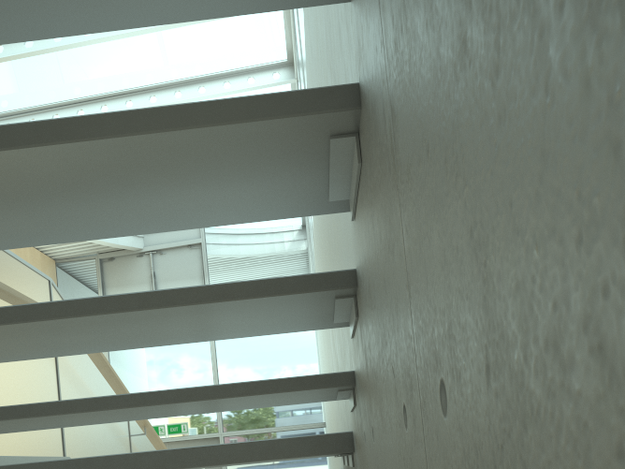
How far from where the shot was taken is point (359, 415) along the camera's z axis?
2013mm

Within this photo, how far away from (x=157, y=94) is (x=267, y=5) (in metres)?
9.23

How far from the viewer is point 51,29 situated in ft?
4.10

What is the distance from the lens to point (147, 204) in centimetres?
152

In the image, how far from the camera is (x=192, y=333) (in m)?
1.98

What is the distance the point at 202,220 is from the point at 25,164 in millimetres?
432

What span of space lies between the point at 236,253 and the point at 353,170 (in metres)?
13.6

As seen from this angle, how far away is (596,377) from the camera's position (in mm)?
298

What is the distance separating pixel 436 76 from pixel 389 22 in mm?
257

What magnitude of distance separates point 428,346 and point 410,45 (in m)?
0.25

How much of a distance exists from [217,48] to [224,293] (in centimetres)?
828

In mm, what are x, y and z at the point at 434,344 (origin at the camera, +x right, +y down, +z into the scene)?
(105, 93, 687)

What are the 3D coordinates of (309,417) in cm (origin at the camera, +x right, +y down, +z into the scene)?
(-5, 325, 1411)

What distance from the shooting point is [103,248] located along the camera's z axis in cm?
1476

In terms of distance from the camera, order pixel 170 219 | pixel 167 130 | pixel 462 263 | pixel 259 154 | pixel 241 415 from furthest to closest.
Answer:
pixel 241 415 → pixel 170 219 → pixel 259 154 → pixel 167 130 → pixel 462 263

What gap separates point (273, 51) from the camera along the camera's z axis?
9925mm

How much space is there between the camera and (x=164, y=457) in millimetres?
2535

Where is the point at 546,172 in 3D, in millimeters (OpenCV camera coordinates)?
(98, -24, 353)

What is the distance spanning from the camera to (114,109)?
33.4ft

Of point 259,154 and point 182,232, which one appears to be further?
point 182,232

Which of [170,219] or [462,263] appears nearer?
[462,263]

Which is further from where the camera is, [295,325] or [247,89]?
[247,89]

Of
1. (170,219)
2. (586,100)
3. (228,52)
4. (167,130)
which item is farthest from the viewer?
(228,52)
